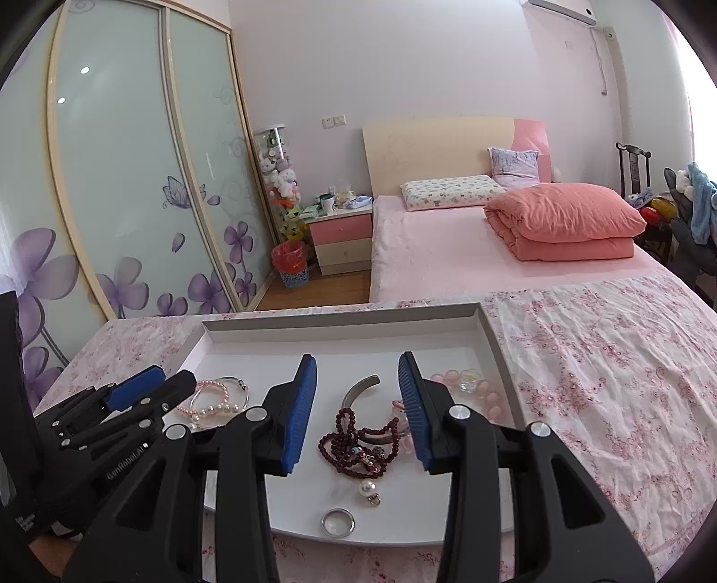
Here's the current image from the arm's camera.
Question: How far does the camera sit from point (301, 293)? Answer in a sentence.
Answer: In this image, the depth of point (301, 293) is roughly 190.6 cm.

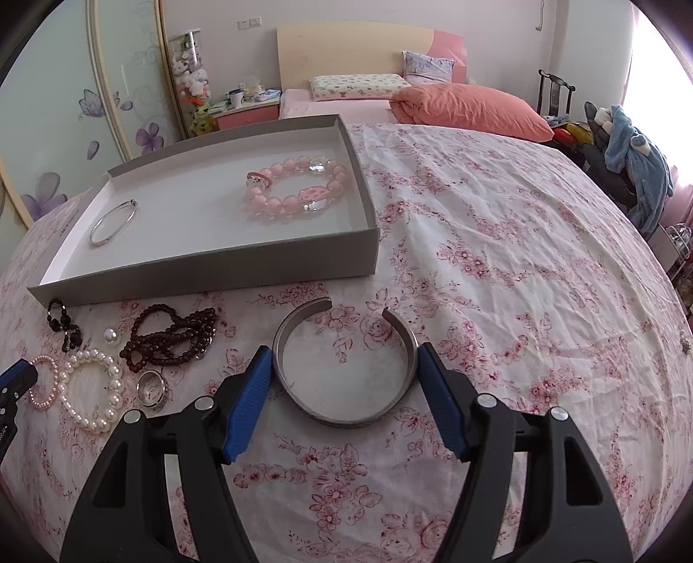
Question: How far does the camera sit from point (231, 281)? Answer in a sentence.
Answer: In this image, the depth of point (231, 281) is roughly 14.1 cm.

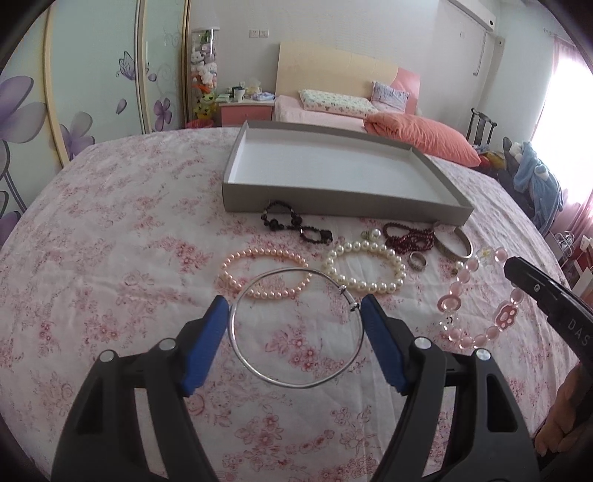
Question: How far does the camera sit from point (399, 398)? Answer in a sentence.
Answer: In this image, the depth of point (399, 398) is roughly 11.9 cm.

